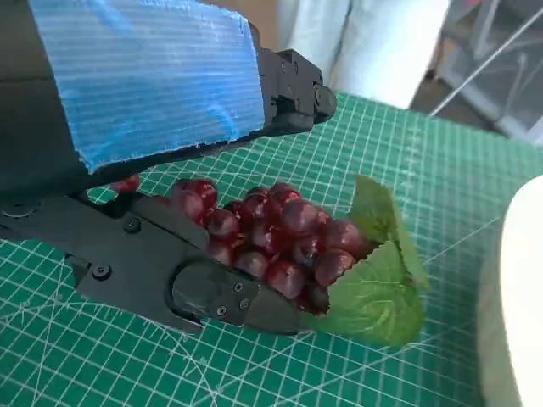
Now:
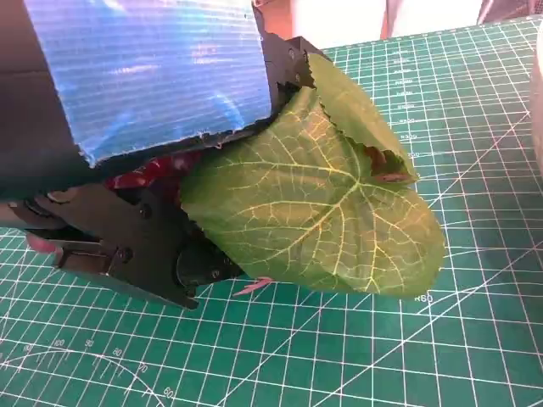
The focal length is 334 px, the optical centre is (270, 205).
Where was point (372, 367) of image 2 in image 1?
[342, 378]
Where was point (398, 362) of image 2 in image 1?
[359, 379]
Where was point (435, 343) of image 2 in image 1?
[384, 373]
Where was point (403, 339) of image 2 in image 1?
[365, 365]
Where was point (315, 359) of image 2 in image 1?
[308, 363]
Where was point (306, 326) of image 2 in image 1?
[305, 339]
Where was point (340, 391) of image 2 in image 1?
[320, 388]
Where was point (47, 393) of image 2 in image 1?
[106, 336]
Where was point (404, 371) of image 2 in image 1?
[361, 385]
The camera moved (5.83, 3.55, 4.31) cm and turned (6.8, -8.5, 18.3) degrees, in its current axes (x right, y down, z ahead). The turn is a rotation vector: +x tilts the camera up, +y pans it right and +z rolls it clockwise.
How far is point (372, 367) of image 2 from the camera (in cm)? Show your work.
Match in image 1: (342, 378)
Lens distortion: small
With the camera's turn undone = (342, 378) rotated by (-6.8, 8.5, -18.3) degrees = (468, 399)
Shift in x = 468 - 372 = 96 px
Pixels from centre = 468 - 270 = 198 px
Depth = (focal length · move right - pixels from centre · move ahead) / shift = (334 · 5.83 - 198 · 4.31) / 96 = (1947.22 - 853.38) / 96 = 1093.84 / 96 = 11.4 cm
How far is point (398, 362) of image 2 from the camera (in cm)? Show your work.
Match in image 1: (359, 379)
Lens distortion: small
With the camera's turn undone = (359, 379) rotated by (-6.8, 8.5, -18.3) degrees = (488, 395)
Shift in x = 488 - 398 = 90 px
Pixels from centre = 488 - 270 = 218 px
Depth = (focal length · move right - pixels from centre · move ahead) / shift = (334 · 5.83 - 218 · 4.31) / 90 = (1947.22 - 939.58) / 90 = 1007.64 / 90 = 11.2 cm
